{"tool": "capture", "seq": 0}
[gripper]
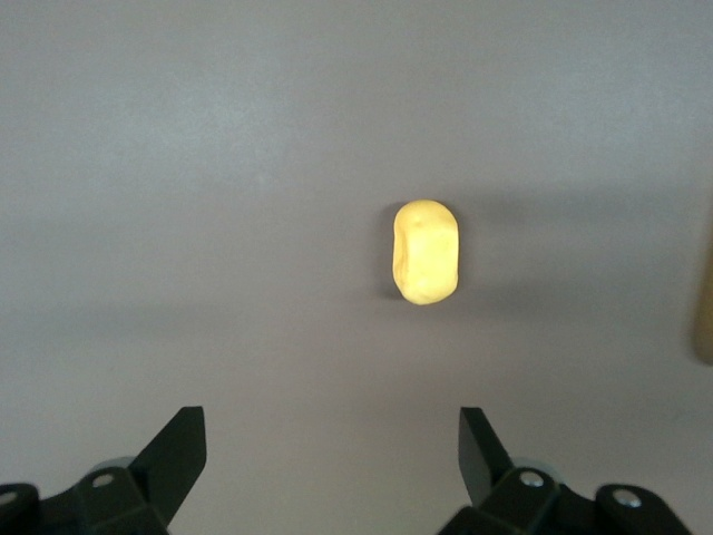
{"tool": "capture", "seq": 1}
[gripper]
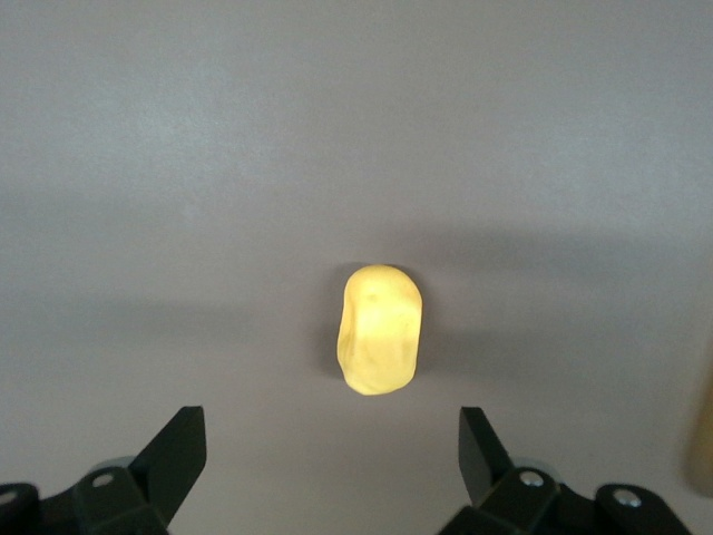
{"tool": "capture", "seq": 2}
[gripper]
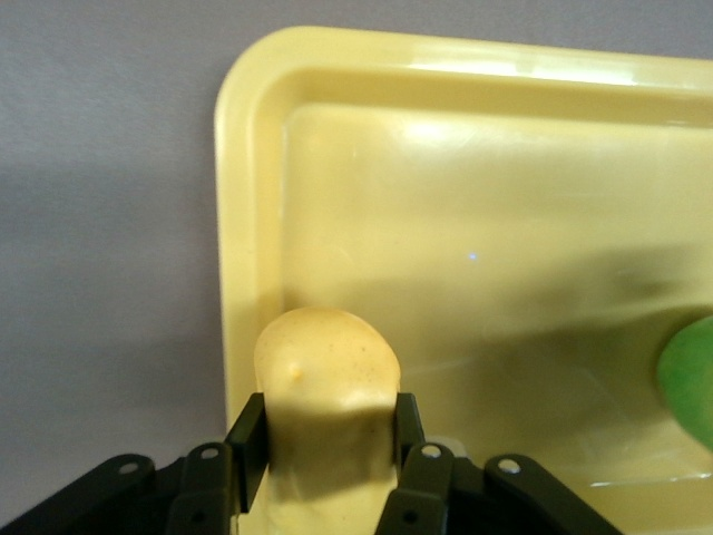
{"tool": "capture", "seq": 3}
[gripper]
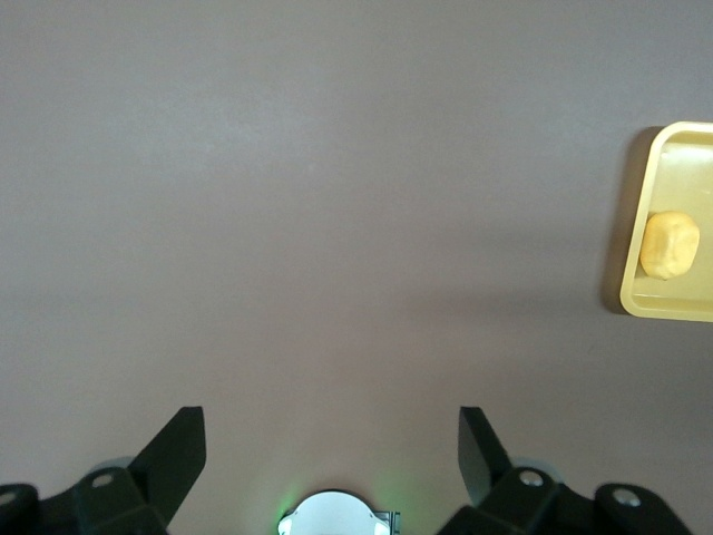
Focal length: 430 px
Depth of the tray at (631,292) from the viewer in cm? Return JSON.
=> {"estimate_cm": 60.8}
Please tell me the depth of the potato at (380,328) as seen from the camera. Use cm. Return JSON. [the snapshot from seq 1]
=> {"estimate_cm": 29.0}
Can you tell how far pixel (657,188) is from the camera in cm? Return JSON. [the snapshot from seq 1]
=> {"estimate_cm": 31.5}
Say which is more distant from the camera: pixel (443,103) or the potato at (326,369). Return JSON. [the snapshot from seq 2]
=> {"estimate": "pixel (443,103)"}
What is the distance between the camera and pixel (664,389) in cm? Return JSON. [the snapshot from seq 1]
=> {"estimate_cm": 34.4}
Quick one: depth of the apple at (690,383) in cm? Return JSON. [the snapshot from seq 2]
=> {"estimate_cm": 20.9}
